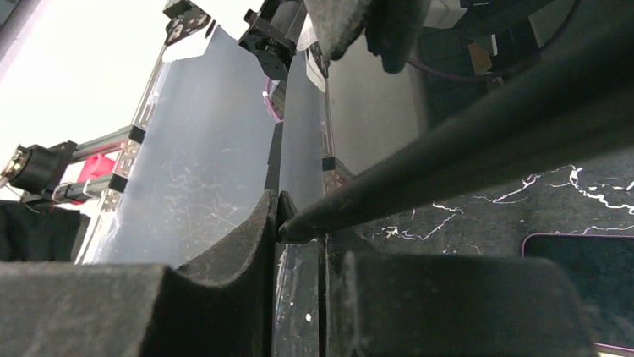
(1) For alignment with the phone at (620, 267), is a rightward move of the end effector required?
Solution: Yes.
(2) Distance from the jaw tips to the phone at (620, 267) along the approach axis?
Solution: 0.013m.
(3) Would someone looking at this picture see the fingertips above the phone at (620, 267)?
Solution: Yes.
